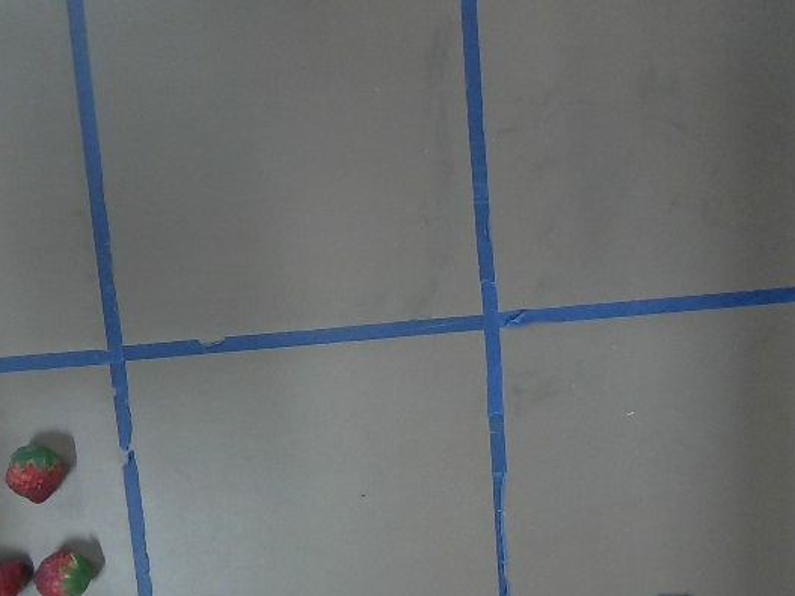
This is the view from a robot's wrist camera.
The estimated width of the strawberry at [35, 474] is 0.032 meters.
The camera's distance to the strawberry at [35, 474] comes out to 0.430 meters.
